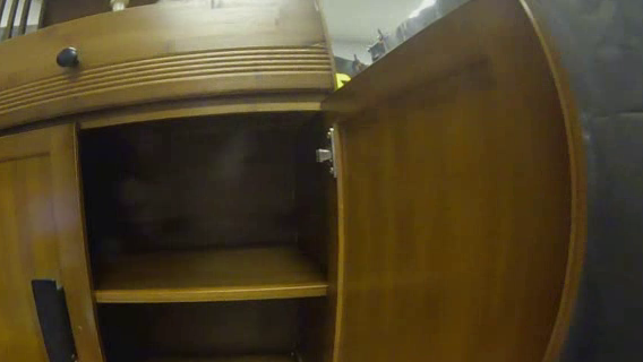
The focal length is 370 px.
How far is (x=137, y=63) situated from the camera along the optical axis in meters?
0.346

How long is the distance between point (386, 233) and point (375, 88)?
0.124m

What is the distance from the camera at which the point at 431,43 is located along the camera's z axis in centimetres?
18.9

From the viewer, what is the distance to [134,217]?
2.137 ft

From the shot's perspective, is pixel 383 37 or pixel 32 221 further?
pixel 383 37

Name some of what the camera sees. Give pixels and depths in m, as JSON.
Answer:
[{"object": "handle", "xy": [56, 329], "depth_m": 0.280}]

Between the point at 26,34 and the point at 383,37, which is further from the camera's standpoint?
the point at 383,37

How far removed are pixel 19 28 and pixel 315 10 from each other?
666mm

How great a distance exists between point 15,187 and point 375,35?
1663 mm

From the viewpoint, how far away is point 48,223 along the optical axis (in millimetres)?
315

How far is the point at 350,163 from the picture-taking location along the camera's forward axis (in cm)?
34.6

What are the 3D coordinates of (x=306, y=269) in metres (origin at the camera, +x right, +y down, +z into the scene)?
(-0.018, 0.134, 0.473)

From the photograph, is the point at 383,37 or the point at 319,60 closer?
the point at 319,60

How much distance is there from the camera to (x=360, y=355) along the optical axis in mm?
299

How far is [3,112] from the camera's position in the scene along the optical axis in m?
0.303

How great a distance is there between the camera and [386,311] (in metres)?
0.263

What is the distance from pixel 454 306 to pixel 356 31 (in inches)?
67.38

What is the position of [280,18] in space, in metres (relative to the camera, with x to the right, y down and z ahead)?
(-0.032, -0.217, 0.387)
